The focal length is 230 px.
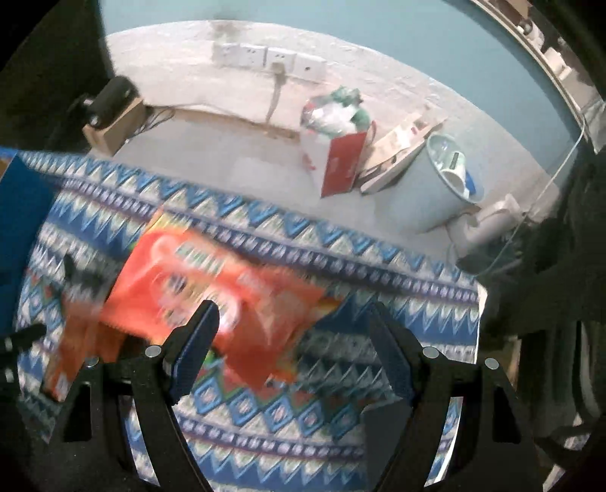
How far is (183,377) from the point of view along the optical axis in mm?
67

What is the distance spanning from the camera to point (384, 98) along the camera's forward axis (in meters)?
0.54

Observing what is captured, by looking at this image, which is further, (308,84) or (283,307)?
(308,84)

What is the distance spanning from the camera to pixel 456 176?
45.6 cm

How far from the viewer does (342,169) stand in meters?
0.60

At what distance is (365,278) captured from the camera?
23.1 centimetres

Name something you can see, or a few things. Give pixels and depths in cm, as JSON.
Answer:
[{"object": "red snack bag", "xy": [212, 287], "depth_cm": 14.7}]

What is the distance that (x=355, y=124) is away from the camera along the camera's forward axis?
0.53m

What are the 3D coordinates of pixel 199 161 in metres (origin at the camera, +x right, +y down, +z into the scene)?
(-0.312, -0.277, 0.698)

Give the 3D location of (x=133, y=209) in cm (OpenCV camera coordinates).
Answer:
(-18.0, -4.0, 21.8)

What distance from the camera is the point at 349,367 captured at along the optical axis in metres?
0.21

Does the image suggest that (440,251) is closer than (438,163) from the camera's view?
No

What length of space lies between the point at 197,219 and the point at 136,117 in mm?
843

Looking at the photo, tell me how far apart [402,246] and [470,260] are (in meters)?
0.37

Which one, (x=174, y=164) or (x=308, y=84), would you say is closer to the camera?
(x=308, y=84)

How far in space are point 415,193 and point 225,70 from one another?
0.70 m

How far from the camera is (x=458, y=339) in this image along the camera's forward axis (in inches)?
8.65

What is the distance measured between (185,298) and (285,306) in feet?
0.23
